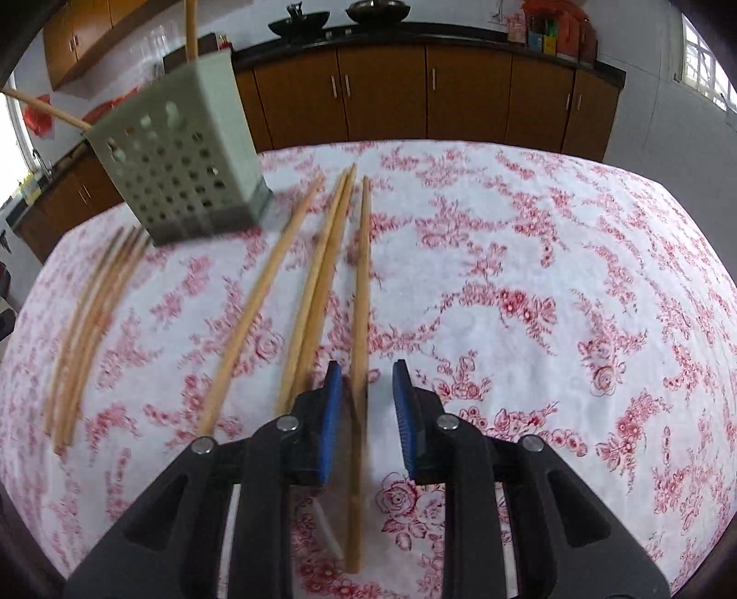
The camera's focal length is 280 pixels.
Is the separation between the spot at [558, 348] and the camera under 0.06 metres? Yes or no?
no

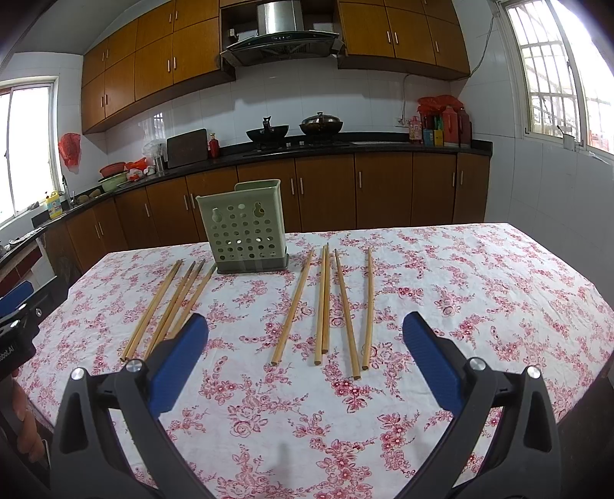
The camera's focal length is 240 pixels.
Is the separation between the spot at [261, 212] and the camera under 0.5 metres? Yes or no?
yes

